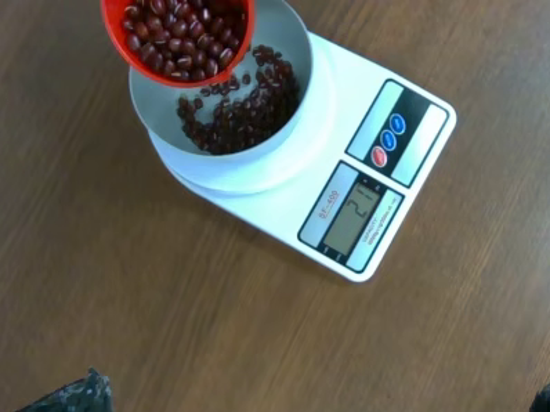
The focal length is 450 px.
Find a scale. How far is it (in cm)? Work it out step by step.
Location: (324, 192)
Opposite edges: (249, 223), (345, 50)
Apparent span = sqrt((345 - 249)^2 + (223 - 50)^2) = 198 px
Real span: about 15.3 cm
Depth = focal length * real span / apparent span = 450 * 15.3 / 198 = 34.8 cm
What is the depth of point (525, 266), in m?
0.336
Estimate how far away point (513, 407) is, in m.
0.324
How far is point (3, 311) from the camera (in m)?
0.365
